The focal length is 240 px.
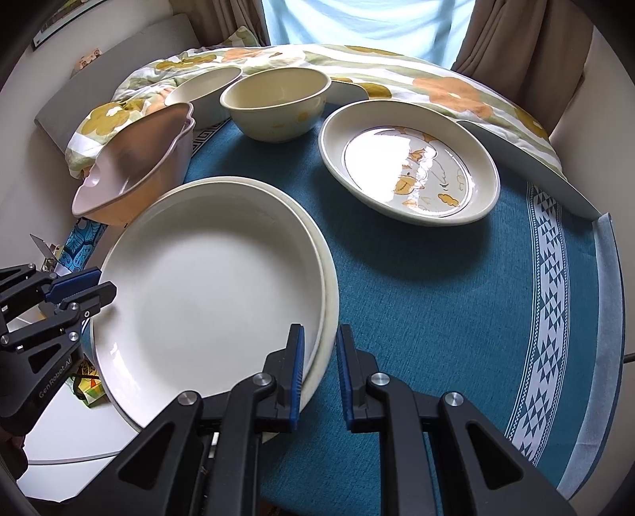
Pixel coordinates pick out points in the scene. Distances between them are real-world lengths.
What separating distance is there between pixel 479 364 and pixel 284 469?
0.156 m

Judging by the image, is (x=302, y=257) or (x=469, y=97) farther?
(x=469, y=97)

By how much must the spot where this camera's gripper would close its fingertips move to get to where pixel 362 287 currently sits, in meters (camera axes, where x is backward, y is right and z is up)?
(-0.040, 0.030, 0.024)

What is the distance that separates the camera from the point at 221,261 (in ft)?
0.550

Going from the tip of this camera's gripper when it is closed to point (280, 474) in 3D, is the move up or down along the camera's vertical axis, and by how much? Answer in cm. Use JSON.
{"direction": "down", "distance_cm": 10.2}

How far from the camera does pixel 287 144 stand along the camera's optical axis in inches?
9.02

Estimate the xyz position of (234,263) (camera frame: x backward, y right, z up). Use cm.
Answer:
(-16.6, -6.0, 0.4)

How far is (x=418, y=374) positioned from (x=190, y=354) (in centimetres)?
15.7

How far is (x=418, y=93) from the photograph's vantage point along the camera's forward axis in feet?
1.862

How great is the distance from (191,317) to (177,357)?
31 millimetres

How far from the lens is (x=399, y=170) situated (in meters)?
0.204

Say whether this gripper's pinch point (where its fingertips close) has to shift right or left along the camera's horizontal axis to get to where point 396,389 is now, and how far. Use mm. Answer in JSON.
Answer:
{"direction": "right", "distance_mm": 24}

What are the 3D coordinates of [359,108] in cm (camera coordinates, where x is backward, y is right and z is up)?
(-21.3, 4.2, 17.0)

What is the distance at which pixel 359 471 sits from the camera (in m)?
0.119

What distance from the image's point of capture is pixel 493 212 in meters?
0.191

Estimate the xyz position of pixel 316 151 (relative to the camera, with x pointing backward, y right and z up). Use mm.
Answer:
(-223, -3, 118)

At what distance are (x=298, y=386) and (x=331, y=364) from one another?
0.076m

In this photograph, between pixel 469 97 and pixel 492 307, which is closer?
pixel 492 307

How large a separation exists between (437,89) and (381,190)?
29.57 inches

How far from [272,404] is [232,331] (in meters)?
0.093

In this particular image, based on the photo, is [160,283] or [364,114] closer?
[160,283]

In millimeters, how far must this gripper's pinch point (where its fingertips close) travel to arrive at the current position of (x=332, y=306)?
20

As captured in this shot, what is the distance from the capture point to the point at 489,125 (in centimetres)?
52.2

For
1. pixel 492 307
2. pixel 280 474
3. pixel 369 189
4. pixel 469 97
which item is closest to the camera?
pixel 280 474

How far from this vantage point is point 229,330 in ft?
0.499

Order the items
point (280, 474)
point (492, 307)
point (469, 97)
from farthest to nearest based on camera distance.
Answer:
point (469, 97), point (492, 307), point (280, 474)

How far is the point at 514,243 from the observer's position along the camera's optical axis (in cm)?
17.7
